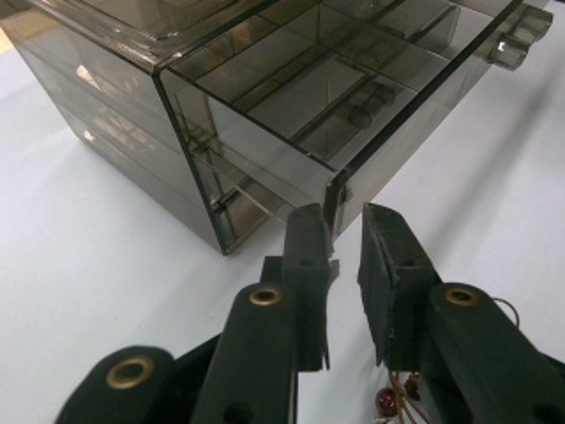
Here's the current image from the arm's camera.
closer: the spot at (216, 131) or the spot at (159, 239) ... The spot at (216, 131)
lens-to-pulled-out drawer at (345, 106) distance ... 0.205 m
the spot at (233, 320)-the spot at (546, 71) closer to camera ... The spot at (233, 320)
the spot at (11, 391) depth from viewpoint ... 0.162 m
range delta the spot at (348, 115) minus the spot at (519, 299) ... 0.039 m
